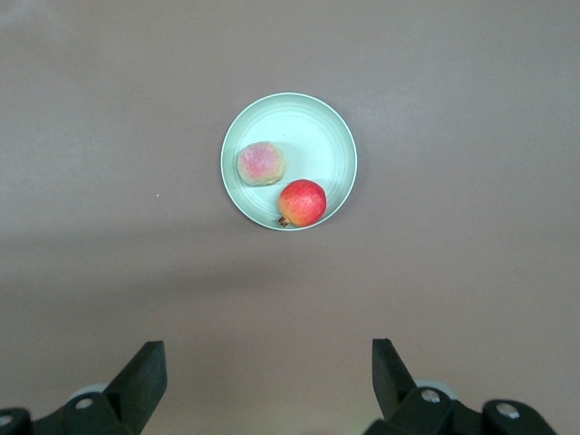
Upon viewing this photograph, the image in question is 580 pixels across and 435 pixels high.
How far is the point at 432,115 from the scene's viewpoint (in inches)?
22.91

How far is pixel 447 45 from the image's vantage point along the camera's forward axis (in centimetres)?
56.4

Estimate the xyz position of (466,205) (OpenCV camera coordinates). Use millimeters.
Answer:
(300, -24, 603)

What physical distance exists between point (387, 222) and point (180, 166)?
1.218ft

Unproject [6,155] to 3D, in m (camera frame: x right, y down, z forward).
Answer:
(-0.500, -0.111, 0.609)

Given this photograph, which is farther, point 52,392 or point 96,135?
point 52,392

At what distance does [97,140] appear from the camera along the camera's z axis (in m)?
0.602

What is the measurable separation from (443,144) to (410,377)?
548 mm

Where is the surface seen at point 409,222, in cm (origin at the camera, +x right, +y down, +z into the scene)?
(20.3, 0.6, 61.0)

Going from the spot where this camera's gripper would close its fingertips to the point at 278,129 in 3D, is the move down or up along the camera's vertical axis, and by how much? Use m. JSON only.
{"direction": "up", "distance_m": 0.210}

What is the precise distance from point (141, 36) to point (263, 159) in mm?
296

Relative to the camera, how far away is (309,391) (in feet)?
2.173

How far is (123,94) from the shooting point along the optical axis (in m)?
0.589

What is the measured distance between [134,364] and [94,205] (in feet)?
1.897

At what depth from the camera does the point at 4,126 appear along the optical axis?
601 millimetres

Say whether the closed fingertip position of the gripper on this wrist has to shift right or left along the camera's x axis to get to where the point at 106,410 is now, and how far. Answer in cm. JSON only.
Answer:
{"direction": "left", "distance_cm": 4.3}

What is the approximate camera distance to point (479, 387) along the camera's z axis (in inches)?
25.70

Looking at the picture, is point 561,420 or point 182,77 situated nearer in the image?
point 182,77

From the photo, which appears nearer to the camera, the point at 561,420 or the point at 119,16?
the point at 119,16

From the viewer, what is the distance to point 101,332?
0.656 m

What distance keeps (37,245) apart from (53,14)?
0.396 metres

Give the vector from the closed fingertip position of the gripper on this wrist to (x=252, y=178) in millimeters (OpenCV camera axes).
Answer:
(-51, -122, 383)

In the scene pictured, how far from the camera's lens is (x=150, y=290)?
25.21 inches

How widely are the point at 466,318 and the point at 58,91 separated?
81.9cm

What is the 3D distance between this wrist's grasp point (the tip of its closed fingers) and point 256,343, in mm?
518
